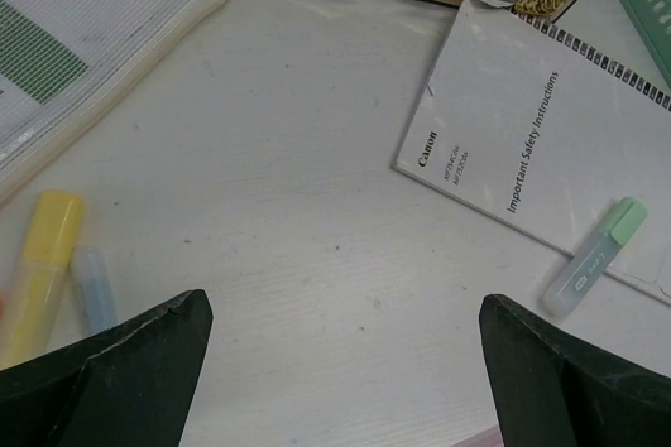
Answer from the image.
(1) Will the fingertips stop short of the yellow highlighter near (38, 270) if the gripper is pushed forward 10cm?
A: No
B: Yes
Solution: A
(2) If we moved the white booklet instead of the camera, which way sideways would it need to go to be horizontally centred in the photo?
A: right
B: left
Solution: B
(3) Pretend the robot grabs the green highlighter near (595, 258) and brings it to the yellow highlighter near (38, 270). Does the gripper carry it left or right in the frame?
A: right
B: left
Solution: B
(4) So to get the yellow highlighter near (38, 270) to the white booklet, are we moving it closer to the camera or farther from the camera?
A: farther
B: closer
Solution: A
(5) On the screen, to get to the white booklet, which vertical direction does the yellow highlighter near (38, 270) need to take?
A: up
B: down
Solution: A
(6) Ignoring left and right, is the white booklet up or down from the green highlighter near (595, 258) in the picture?
A: down
B: up
Solution: B
